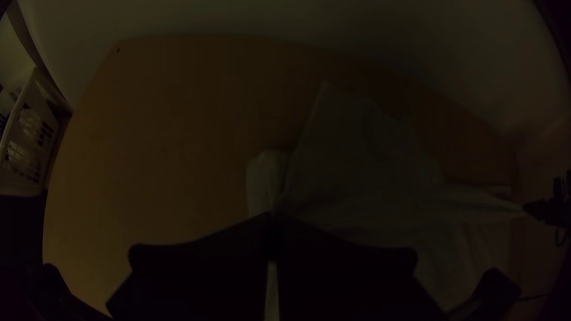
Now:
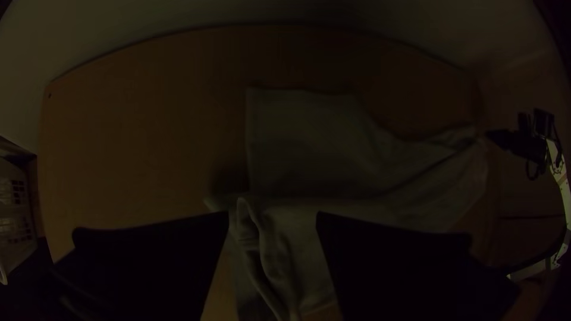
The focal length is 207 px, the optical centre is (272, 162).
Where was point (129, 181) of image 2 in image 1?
[169, 146]
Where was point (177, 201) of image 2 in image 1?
[213, 180]
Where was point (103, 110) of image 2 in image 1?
[167, 79]
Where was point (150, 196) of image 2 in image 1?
[185, 167]
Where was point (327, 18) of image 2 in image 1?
[388, 63]
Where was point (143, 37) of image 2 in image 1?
[223, 33]
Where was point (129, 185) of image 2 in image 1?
[168, 150]
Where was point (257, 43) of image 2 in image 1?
[326, 68]
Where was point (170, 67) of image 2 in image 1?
[243, 64]
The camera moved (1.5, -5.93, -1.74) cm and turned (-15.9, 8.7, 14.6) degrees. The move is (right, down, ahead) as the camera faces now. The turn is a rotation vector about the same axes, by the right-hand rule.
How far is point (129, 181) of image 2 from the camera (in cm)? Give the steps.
Match in image 1: (169, 146)
Lens distortion: too large to triangulate
Estimated depth ≈ 19.5 cm
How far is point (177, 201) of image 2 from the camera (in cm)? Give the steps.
Match in image 1: (213, 180)
Lens distortion: too large to triangulate
Estimated depth ≈ 20.4 cm
